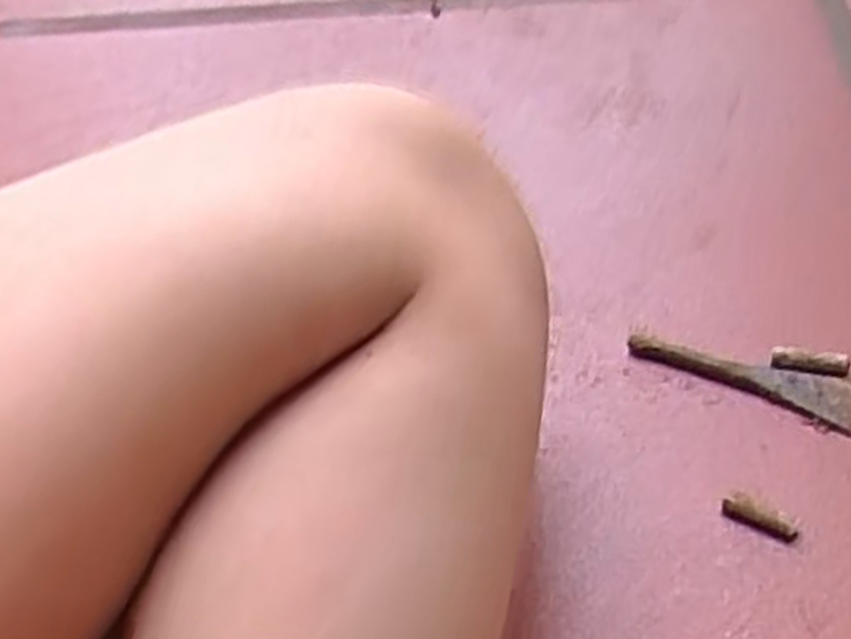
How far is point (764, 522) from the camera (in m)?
0.445
